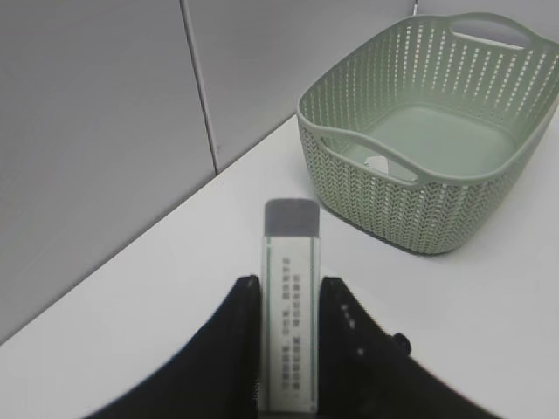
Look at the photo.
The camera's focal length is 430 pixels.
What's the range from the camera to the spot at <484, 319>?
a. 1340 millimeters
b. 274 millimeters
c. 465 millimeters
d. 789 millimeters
b
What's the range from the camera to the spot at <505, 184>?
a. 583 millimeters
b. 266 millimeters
b
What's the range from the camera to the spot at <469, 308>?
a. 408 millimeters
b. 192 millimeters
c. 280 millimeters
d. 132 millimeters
c
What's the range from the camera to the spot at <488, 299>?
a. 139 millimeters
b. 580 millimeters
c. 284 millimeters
c
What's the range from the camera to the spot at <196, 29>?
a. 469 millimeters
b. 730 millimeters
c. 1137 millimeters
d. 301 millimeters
d
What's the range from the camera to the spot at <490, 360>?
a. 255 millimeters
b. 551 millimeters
a
